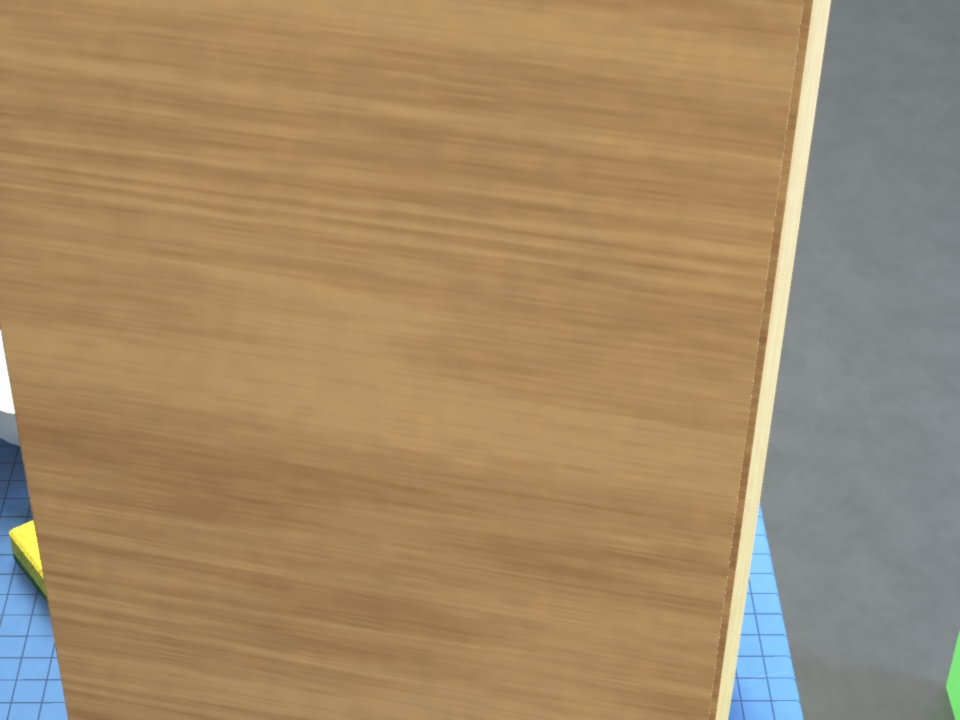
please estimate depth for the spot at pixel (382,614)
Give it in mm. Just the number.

704

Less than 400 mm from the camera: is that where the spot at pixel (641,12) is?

Nope.

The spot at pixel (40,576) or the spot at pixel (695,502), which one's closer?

spot at pixel (695,502)

